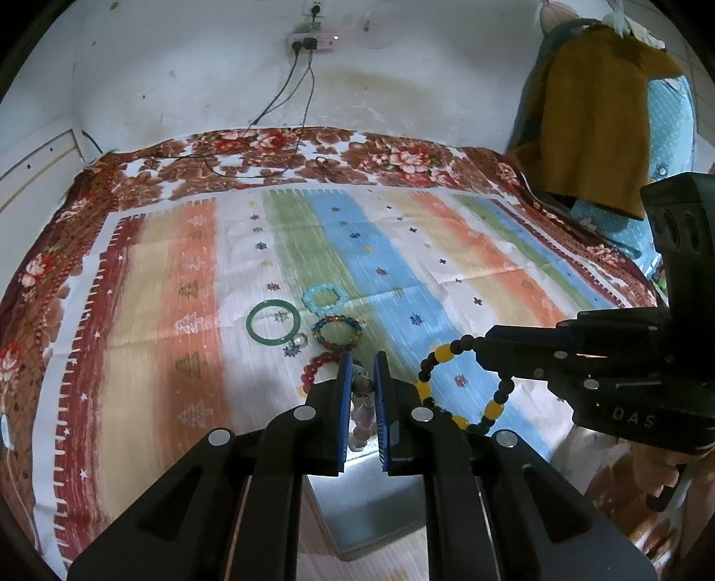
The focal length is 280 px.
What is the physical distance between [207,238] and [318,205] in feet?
0.906

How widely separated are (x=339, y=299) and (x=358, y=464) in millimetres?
242

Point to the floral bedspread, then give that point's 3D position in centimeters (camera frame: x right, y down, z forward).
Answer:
[402, 155], at (15.5, -53.6, 95.2)

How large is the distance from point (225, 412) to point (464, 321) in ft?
1.222

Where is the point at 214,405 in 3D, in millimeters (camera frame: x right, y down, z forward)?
(-162, 121, 253)

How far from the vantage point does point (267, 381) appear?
293mm

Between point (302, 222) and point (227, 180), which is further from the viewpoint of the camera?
point (227, 180)

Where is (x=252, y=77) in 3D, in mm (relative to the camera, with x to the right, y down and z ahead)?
(-397, -788, 704)

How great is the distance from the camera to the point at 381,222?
61.6 centimetres

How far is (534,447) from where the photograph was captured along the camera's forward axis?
0.267 m

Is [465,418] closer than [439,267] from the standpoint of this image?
Yes

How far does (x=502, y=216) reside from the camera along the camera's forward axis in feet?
2.835

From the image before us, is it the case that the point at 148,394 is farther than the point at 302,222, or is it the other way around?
the point at 302,222

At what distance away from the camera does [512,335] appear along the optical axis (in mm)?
133

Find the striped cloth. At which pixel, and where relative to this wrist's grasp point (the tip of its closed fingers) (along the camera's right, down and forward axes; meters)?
[447,250], offset (0.189, -0.134, 0.454)

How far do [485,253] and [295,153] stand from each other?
0.684m

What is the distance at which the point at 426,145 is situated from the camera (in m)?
1.015

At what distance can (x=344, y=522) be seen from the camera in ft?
0.632

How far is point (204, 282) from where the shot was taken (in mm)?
382

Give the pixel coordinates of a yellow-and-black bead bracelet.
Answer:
(464,385)
